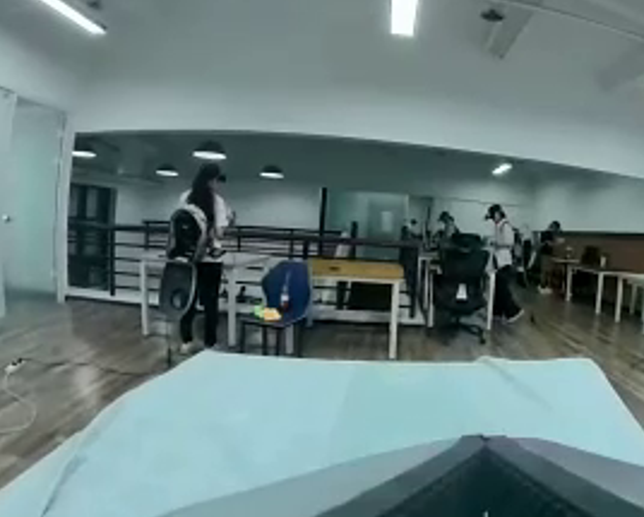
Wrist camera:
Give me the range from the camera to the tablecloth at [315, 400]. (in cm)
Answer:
about 81.0 cm
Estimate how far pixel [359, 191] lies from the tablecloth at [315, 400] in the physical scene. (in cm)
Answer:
about 503.8 cm
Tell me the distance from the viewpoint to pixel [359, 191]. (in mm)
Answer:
about 5633 mm
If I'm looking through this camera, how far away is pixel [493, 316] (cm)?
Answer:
about 436.2 cm
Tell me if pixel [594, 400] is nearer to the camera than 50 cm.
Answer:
no
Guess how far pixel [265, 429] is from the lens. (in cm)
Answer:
about 69.5 cm
